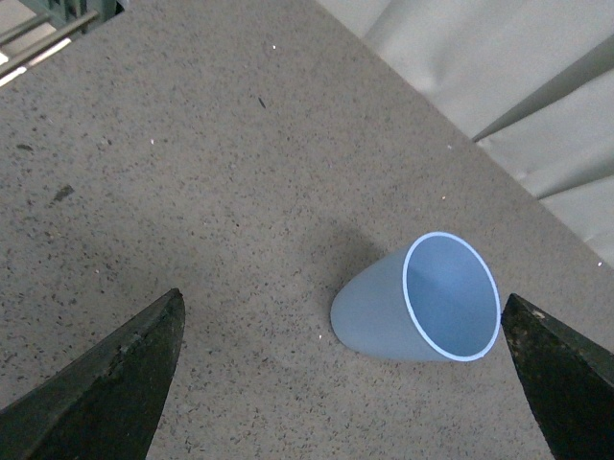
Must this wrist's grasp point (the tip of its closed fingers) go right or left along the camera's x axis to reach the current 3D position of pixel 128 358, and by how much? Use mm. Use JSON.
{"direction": "left", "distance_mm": 45}

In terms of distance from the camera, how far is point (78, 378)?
2.66 inches

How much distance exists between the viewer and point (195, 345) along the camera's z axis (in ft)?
0.812

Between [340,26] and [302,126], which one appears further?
[340,26]

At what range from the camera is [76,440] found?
0.198 feet

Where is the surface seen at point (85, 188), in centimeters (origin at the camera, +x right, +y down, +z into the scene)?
(-14.5, -3.1, 25.0)

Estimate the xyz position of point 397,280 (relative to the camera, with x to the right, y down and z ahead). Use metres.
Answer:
(0.051, 0.025, 0.216)

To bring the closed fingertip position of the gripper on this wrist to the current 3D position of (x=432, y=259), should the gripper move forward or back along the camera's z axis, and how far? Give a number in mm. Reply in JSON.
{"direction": "forward", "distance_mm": 159}

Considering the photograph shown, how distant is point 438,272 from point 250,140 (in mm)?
186

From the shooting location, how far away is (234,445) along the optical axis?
0.240 metres

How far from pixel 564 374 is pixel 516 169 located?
48.6 cm

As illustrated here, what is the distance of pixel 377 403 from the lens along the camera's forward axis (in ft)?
0.970

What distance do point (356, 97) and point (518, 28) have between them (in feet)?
0.554

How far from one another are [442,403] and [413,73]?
36.5 centimetres

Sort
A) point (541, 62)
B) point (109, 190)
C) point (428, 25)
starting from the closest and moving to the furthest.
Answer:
point (109, 190), point (541, 62), point (428, 25)

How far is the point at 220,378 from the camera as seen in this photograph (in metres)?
0.248

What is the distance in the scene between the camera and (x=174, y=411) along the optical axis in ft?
0.756

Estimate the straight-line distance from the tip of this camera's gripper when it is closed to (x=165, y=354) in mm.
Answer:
46

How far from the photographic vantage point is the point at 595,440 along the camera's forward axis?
73mm

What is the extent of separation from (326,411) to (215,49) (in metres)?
0.319

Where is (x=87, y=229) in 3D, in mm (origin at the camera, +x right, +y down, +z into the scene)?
(-139, -4, 242)

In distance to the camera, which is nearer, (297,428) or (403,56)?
(297,428)

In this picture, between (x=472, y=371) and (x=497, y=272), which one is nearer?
(x=472, y=371)

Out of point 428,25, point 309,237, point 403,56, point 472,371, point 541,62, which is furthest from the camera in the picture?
point 403,56

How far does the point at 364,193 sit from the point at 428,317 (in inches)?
5.38

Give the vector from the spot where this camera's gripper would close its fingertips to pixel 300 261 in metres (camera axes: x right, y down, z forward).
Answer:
(-0.015, 0.002, 0.204)

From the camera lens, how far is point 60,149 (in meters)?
0.252
